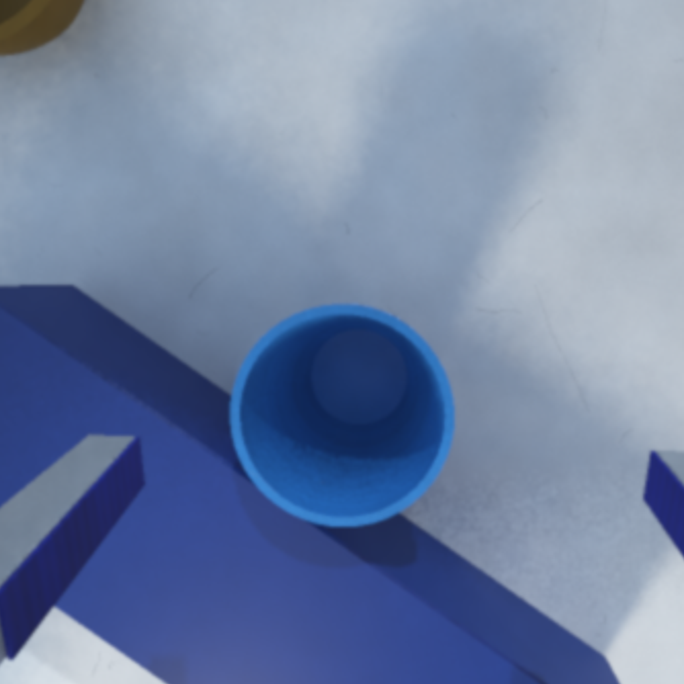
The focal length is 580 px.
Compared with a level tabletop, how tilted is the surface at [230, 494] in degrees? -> About 0°.
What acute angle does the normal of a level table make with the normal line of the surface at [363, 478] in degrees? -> About 82°.
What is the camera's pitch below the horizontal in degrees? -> About 81°.
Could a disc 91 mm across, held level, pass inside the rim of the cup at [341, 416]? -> No.
